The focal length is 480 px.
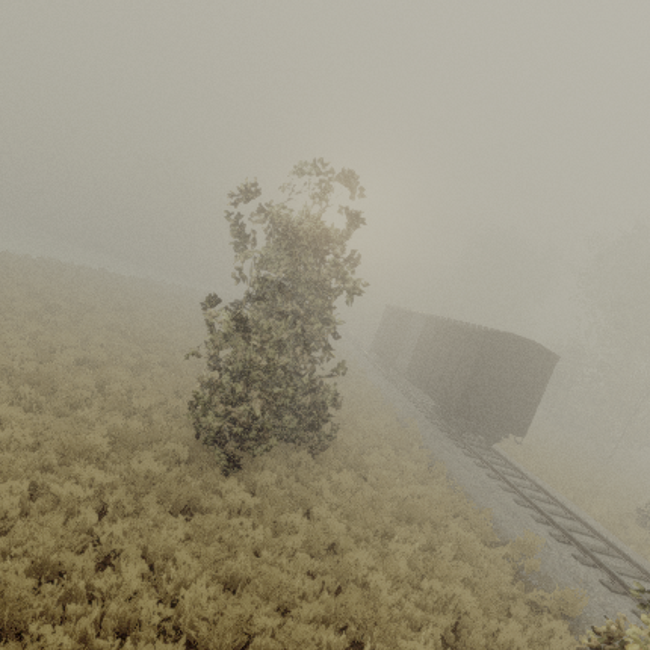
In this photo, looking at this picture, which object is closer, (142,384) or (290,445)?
(290,445)

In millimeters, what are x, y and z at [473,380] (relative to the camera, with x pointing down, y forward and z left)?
(2308, 19237, -6049)

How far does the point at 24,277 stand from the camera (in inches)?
999

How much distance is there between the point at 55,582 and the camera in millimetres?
5809

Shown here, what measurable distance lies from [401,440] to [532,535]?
6.87 meters

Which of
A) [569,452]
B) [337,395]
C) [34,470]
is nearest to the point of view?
[34,470]

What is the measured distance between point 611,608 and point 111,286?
32687 mm

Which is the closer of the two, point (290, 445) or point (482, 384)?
point (290, 445)

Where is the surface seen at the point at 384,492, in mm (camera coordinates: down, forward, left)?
(4506, 12442, -1610)

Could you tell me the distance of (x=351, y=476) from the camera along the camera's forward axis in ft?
38.9

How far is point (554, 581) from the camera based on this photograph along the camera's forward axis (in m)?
9.86

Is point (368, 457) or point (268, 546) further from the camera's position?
point (368, 457)

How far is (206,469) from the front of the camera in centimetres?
1052

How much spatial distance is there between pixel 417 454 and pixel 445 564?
766cm

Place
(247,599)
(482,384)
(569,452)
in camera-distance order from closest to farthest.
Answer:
(247,599) < (482,384) < (569,452)

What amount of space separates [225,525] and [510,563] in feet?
22.6

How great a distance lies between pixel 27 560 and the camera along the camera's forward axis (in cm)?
605

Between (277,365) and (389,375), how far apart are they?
24.4 meters

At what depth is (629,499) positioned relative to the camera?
69.0 ft
